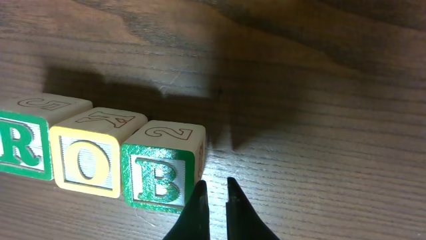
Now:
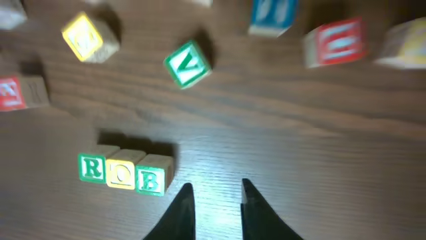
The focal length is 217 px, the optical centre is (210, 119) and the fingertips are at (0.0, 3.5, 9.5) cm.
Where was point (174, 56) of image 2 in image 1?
out of view
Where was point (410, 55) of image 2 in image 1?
out of view
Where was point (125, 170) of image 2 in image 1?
[97, 153]
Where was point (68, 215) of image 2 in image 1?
out of view
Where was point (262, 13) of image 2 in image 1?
out of view
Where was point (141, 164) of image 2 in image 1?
[135, 141]
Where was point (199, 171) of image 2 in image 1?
[252, 160]
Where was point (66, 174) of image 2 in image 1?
out of view
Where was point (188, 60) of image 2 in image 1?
out of view
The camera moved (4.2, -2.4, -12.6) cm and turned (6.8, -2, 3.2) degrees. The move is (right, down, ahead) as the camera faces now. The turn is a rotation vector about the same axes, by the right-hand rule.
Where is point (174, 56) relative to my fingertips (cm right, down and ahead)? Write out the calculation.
Same point in image 1: out of view, so can't triangulate
Estimated depth ≈ 18.4 cm
Right of the camera = (x - centre x) * depth / focal length = (174 - 210) * 18.4 / 217 = -3.1 cm
Down from the camera = (y - centre y) * depth / focal length = (56 - 119) * 18.4 / 217 = -5.3 cm
From the fingertips = (right, down, depth) - fingertips = (-3.1, -5.3, 18.4) - (0.0, 3.5, 9.5) = (-3.1, -8.8, 8.9) cm
Between the fingers? no
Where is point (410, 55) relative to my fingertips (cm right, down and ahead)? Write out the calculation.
Same point in image 1: out of view, so can't triangulate
Estimated depth ≈ 16.1 cm
Right of the camera ≈ 15.0 cm
Down from the camera ≈ -4.8 cm
From the fingertips = (right, down, depth) - fingertips = (15.0, -4.8, 16.1) - (0.0, 3.5, 9.5) = (15.0, -8.3, 6.6) cm
Between the fingers? no
